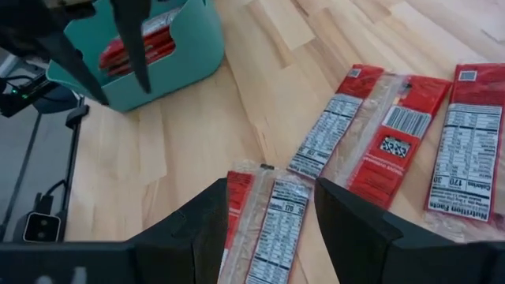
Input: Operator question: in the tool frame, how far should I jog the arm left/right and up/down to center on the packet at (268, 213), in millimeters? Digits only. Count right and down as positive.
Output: 8, 108
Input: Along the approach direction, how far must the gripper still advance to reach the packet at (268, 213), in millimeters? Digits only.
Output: 131
